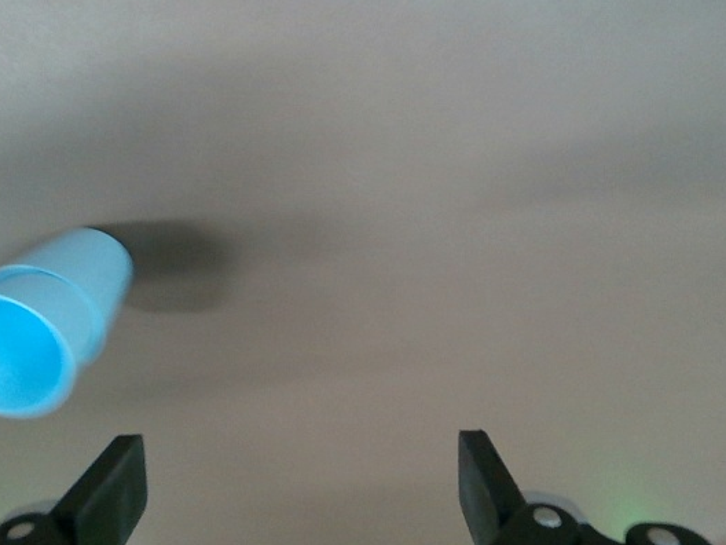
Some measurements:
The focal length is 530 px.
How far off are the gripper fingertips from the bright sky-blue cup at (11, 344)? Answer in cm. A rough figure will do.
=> 24 centimetres.
